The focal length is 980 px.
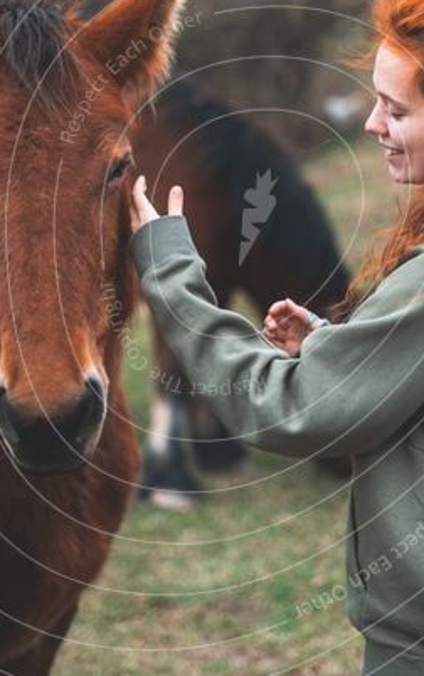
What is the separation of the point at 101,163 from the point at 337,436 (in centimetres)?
104

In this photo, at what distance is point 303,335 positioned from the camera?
98.9 inches

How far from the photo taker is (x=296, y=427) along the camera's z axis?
7.11ft

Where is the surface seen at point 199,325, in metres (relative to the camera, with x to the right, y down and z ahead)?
(-0.03, -0.03, 2.31)

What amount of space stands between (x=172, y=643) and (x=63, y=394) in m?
4.29

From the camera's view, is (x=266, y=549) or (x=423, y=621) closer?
(x=423, y=621)

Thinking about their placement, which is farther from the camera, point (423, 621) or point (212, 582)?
point (212, 582)

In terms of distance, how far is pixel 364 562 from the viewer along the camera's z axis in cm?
238

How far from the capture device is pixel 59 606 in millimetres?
3411

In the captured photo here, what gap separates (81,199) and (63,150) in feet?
0.47

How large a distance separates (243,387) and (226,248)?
5164mm

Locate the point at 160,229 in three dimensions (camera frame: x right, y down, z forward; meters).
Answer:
(-0.13, -0.28, 2.52)

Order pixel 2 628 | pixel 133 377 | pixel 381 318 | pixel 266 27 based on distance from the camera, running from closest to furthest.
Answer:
1. pixel 381 318
2. pixel 2 628
3. pixel 133 377
4. pixel 266 27

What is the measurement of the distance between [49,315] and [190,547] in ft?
17.0

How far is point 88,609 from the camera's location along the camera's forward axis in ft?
22.1

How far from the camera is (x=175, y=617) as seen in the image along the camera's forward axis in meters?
6.51

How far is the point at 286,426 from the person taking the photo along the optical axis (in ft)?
7.17

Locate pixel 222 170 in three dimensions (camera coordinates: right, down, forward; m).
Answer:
(0.08, -1.25, 7.21)

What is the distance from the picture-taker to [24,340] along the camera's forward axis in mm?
2396

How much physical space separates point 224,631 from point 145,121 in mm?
3770

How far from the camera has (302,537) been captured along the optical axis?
7.27 meters

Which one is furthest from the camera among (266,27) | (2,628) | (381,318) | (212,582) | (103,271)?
(266,27)
